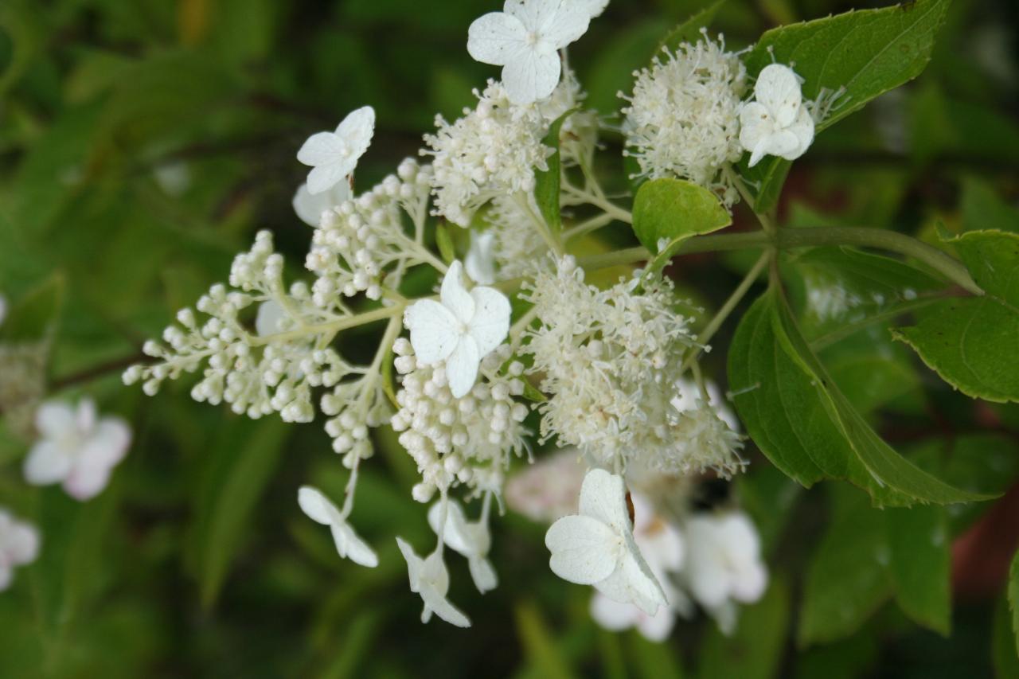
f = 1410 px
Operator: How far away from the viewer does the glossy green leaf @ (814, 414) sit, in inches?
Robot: 14.8
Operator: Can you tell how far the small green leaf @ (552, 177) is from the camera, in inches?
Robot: 14.8
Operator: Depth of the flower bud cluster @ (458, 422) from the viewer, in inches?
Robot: 14.7
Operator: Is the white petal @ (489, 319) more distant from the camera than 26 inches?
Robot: no
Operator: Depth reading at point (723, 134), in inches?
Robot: 14.7
